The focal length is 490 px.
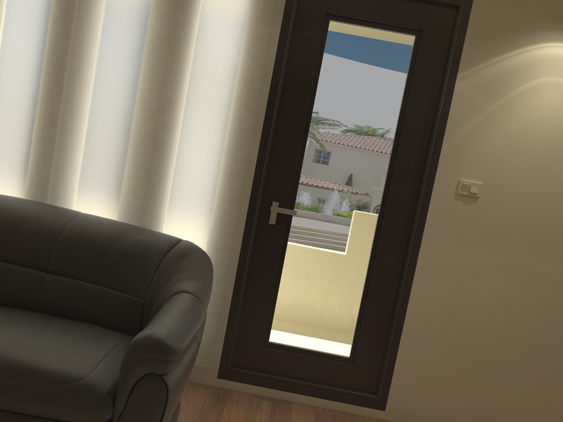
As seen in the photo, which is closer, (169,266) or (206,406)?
(169,266)

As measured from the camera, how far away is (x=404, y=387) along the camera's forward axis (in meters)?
2.86

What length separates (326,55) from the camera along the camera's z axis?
9.09 ft

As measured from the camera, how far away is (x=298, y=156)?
2.79m

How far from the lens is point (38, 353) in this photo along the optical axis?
75.4 inches

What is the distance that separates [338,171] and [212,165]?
724mm

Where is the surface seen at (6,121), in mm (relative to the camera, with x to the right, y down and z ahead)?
(-1573, -512, 2793)

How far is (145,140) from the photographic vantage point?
2773 millimetres

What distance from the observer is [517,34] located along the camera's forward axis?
2671mm

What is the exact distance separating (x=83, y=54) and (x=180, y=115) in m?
0.64

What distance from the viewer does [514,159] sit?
2.73 m

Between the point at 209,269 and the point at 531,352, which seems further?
the point at 531,352

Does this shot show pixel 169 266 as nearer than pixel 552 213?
Yes

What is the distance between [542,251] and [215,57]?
84.4 inches

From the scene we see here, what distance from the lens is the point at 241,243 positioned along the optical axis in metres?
2.82

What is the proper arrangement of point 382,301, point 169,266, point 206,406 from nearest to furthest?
point 169,266 → point 206,406 → point 382,301

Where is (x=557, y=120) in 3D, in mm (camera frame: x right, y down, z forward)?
(1531, -501, 2701)

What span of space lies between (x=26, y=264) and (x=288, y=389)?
1594 millimetres

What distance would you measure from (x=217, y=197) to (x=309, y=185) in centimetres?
54

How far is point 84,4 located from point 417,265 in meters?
2.39

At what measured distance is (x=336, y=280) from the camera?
287 centimetres

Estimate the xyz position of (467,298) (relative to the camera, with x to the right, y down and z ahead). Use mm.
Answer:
(1069, 504, 2800)

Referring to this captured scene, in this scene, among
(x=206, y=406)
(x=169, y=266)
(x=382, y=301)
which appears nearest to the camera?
(x=169, y=266)
